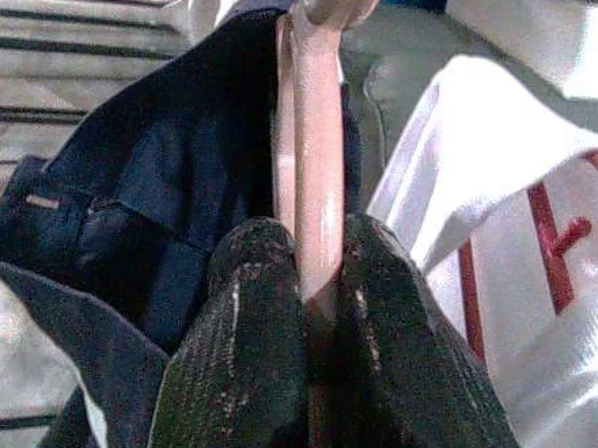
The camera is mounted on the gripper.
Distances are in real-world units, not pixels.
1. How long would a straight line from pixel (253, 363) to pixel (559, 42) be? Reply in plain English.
It comes to 30.8 in.
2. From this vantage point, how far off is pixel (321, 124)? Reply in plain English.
Around 3.2 in.
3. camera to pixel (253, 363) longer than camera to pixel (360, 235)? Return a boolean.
False
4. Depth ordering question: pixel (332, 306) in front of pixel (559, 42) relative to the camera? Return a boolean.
True
